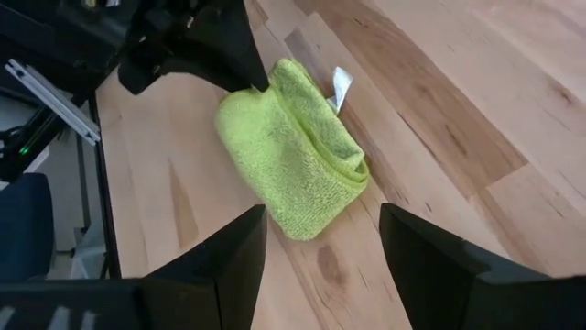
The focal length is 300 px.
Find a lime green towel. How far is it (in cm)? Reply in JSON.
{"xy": [296, 152], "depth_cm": 22.1}
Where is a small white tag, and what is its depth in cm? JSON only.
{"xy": [342, 78], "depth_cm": 26.4}
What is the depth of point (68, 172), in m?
2.157
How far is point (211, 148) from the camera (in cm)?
32.8
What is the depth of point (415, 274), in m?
0.080
